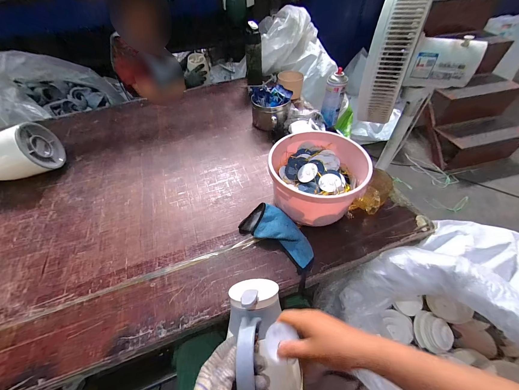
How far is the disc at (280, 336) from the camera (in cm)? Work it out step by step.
Edge pixels: (287, 324), (273, 361)
Real size ≈ 5.8 cm
Size in pixels = √((287 - 273)² + (361 - 324)²) = 40 px
Focal length ≈ 230 px
Depth = focal length · real size / size in pixels = 230 · 5.8 / 40 = 33.4 cm
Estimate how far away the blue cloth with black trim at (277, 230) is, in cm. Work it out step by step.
Edge pixels: (245, 217), (313, 259)
Real size ≈ 18.6 cm
Size in pixels = √((313 - 245)² + (259 - 217)²) = 80 px
Depth = focal length · real size / size in pixels = 230 · 18.6 / 80 = 53.5 cm
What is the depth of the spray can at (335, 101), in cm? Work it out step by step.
Edge pixels: (340, 67), (327, 128)
Real size ≈ 21.4 cm
Size in pixels = √((340 - 327)² + (128 - 67)²) = 62 px
Depth = focal length · real size / size in pixels = 230 · 21.4 / 62 = 79.4 cm
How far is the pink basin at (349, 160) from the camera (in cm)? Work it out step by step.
Edge pixels: (268, 171), (372, 171)
Real size ≈ 26.6 cm
Size in pixels = 372 - 268 = 104 px
Depth = focal length · real size / size in pixels = 230 · 26.6 / 104 = 58.8 cm
